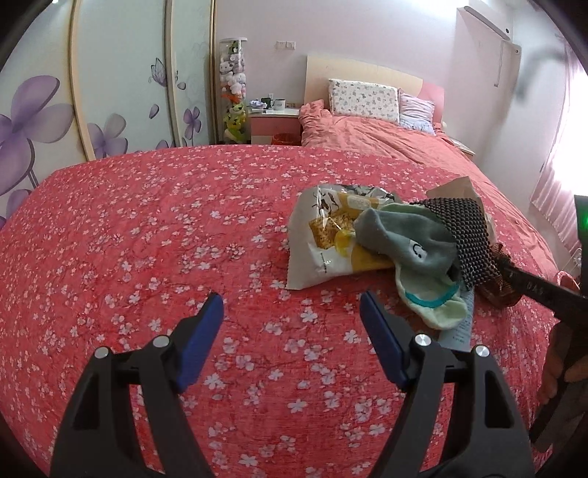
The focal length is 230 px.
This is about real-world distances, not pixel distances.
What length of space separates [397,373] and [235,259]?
0.524ft

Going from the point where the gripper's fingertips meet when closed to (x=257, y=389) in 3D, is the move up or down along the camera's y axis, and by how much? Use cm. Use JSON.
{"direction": "down", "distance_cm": 5.7}

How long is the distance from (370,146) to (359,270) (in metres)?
1.210

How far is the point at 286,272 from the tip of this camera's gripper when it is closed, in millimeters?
58

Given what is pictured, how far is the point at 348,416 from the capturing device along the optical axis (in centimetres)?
10.7

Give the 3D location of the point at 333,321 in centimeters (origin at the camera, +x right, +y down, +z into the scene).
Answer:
(2.9, 5.8, 15.8)

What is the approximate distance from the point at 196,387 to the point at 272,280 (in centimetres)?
10.2

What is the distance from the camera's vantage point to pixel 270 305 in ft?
0.539

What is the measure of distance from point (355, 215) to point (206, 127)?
6.677ft

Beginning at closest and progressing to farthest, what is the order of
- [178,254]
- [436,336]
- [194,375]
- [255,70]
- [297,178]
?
[194,375]
[436,336]
[178,254]
[297,178]
[255,70]

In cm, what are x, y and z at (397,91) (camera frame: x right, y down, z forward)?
(97.0, -140.1, 160.6)

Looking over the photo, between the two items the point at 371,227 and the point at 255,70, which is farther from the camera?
the point at 255,70

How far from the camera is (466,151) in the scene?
1.765 m

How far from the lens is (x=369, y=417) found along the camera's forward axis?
0.346 ft

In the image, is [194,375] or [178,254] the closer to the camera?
[194,375]

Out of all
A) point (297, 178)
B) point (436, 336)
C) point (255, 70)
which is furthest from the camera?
point (255, 70)

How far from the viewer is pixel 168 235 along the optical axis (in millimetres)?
208

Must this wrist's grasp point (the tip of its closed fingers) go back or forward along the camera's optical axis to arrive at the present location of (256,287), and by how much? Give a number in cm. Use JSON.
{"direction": "forward", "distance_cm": 4.4}

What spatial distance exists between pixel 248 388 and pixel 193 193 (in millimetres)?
233

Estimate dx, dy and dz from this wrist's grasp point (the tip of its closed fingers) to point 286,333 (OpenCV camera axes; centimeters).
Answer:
(-0.5, 2.9, 1.8)

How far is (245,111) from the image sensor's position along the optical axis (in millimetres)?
1704

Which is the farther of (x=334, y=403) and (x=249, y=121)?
(x=249, y=121)

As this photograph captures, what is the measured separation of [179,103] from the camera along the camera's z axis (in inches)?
45.96

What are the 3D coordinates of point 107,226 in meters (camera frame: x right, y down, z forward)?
(-0.230, -0.019, 0.210)

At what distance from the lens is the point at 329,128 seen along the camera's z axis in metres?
1.304

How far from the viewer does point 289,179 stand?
0.978 feet

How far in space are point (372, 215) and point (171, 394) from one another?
6.47 inches
